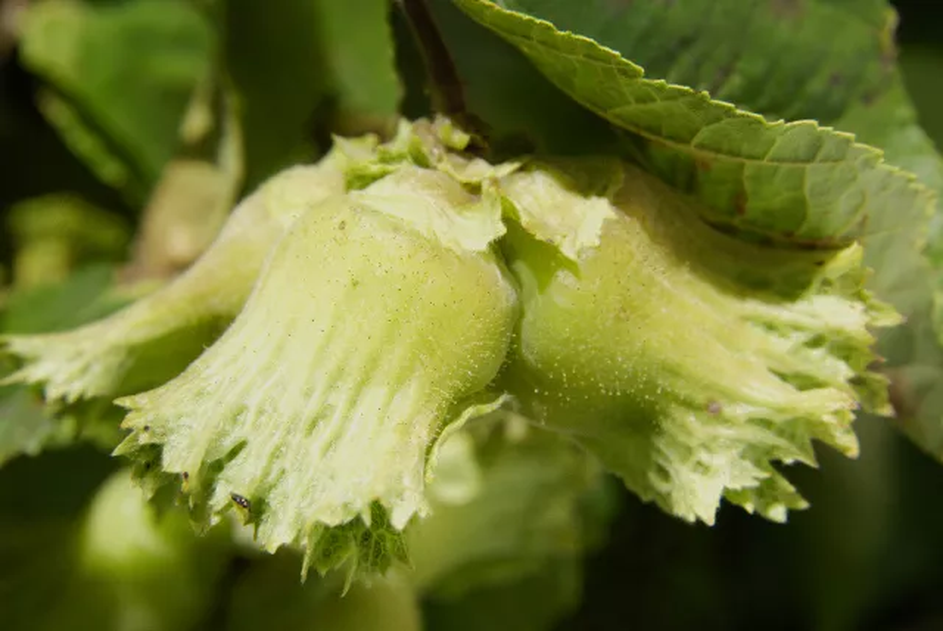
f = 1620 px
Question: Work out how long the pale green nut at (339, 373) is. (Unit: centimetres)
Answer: around 3.7 cm

